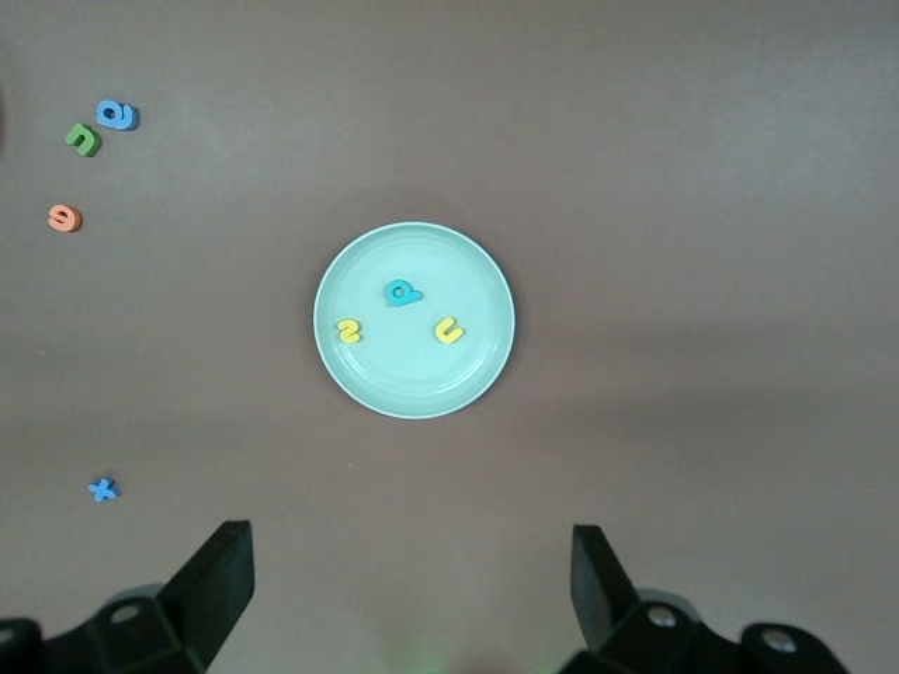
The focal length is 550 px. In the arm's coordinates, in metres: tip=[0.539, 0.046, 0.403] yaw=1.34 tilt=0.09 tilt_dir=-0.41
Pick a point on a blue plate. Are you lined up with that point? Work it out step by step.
Blue plate: at (413, 364)
Where the gripper would land: (444, 319)
Gap right in the picture ≈ -0.032 m
Gap up in the picture ≈ -0.047 m
Picture right, in the arm's axes = (cos(yaw), sin(yaw)) = (cos(1.34), sin(1.34)) = (0.229, 0.973)
Picture up, in the arm's axes = (-sin(yaw), cos(yaw)) = (-0.973, 0.229)
Move = gap right × picture right + gap up × picture up = -0.032 × (0.229, 0.973) + (-0.047) × (-0.973, 0.229) = (0.038, -0.042) m
Goal = tip + move = (0.539, 0.046) + (0.038, -0.042) = (0.577, 0.004) m
Length of the move = √(0.038² + (-0.042)²) = 0.057 m
Lined up (within 0.02 m)? 0.057 ≥ 0.02, so no
